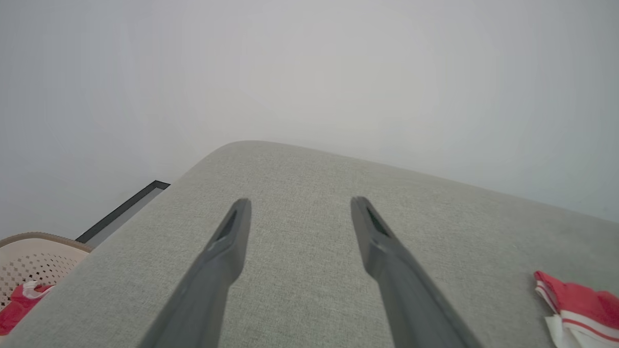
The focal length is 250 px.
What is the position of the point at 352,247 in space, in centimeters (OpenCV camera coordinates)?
(4.4, 7.6, 26.2)

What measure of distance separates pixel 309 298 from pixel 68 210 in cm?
70.9

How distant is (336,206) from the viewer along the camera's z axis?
31.3 centimetres

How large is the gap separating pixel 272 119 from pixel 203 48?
21.7cm

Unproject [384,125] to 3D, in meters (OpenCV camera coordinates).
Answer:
(0.160, -0.106, 0.534)

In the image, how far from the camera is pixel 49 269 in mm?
450

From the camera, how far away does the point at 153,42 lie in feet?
1.79

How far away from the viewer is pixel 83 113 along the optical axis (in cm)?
54.5

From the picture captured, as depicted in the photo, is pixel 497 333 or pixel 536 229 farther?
pixel 536 229

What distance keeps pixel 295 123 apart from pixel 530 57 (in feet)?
1.49

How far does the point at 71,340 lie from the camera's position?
0.16 meters

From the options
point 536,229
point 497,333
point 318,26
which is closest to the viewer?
point 497,333

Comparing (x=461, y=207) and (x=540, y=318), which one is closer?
(x=540, y=318)

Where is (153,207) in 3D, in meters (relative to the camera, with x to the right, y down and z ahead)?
(-0.184, 0.040, 0.283)

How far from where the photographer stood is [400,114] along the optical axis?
514 millimetres

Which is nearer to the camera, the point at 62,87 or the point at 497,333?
the point at 497,333

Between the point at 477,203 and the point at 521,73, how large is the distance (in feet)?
0.89

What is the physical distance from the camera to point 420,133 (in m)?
0.53

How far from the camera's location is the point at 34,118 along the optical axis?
0.47 metres

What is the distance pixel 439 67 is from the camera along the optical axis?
0.45m

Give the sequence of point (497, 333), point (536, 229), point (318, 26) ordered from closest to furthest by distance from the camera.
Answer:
point (497, 333)
point (536, 229)
point (318, 26)

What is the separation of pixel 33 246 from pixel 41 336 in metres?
0.41

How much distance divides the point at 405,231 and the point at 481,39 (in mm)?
374
